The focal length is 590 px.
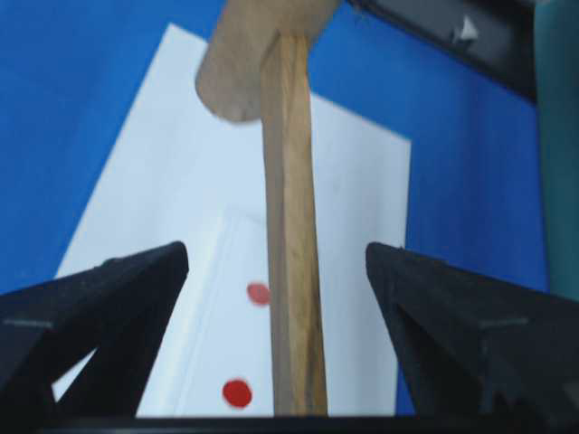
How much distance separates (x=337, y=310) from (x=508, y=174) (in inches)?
9.91

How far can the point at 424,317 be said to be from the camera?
0.111m

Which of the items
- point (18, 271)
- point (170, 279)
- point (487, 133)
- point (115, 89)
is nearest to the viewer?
point (170, 279)

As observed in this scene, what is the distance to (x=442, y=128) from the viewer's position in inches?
20.85

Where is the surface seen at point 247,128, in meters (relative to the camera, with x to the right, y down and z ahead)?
(-0.028, -0.071, 0.428)

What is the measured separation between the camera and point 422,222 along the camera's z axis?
1.514ft

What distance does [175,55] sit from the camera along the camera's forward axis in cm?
43.0

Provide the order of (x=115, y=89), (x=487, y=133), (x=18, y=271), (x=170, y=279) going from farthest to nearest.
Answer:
(x=487, y=133)
(x=115, y=89)
(x=18, y=271)
(x=170, y=279)

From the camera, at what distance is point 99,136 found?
1.220 feet

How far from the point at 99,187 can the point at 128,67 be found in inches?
4.00

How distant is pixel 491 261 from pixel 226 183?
0.747 feet

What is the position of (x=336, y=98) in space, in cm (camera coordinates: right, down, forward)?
(4.3, -10.6, 48.8)

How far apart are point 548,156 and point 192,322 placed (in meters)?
0.394

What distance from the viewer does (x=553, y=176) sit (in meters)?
0.545

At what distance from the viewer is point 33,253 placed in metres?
0.320

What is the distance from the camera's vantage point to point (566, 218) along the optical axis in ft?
1.697

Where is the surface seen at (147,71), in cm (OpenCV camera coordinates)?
(-9.7, -10.8, 41.3)

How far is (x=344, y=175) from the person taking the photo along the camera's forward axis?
44.8 cm

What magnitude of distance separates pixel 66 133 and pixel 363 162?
0.725 feet

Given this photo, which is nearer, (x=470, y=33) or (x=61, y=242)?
(x=61, y=242)

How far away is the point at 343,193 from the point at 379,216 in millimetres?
33

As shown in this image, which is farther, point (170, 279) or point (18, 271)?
point (18, 271)

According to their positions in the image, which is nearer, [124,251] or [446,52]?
[124,251]
